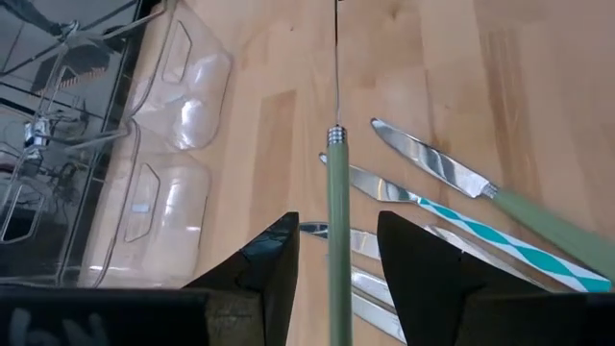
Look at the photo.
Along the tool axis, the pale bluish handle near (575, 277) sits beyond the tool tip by 55 millimetres.
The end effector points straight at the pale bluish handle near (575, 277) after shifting 147 millimetres right and 64 millimetres down.
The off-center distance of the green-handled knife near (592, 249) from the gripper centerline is 161 millimetres right.
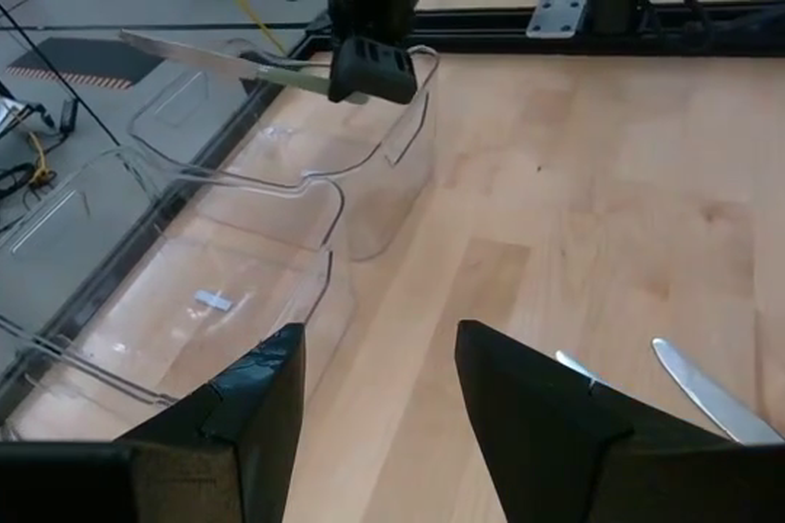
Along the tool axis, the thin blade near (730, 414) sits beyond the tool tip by 122 millimetres.
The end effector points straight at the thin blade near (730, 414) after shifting 212 millimetres right and 114 millimetres down.
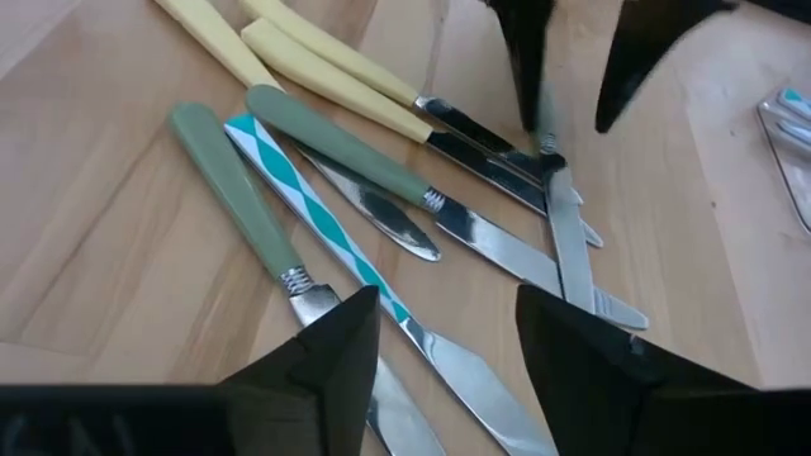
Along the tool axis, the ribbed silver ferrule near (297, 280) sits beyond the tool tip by 47 millimetres.
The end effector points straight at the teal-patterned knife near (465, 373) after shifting 11 millimetres right and 55 millimetres down.
